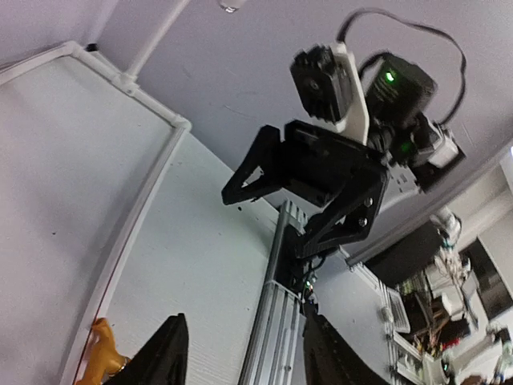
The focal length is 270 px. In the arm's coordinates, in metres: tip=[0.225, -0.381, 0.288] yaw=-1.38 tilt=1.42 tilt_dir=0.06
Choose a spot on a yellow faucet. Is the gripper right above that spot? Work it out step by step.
Yellow faucet: at (106, 360)
Spot straight below the gripper: (92, 382)
Gap right in the image ≈ 0.002 m
Gap up in the image ≈ 0.027 m
Image right, in the arm's axes = (cos(yaw), sin(yaw)) = (cos(-1.38), sin(-1.38)) = (0.190, -0.982)
Image up, in the arm's axes = (-sin(yaw), cos(yaw)) = (0.982, 0.190)
Move = gap right × image right + gap up × image up = 0.002 × (0.190, -0.982) + 0.027 × (0.982, 0.190) = (0.027, 0.003) m
New position = tip + move = (0.225, -0.381) + (0.027, 0.003) = (0.252, -0.378) m
Distance to move = √(0.027² + 0.003²) = 0.027 m
Lined up (within 0.02 m)? 0.027 ≥ 0.02, so no
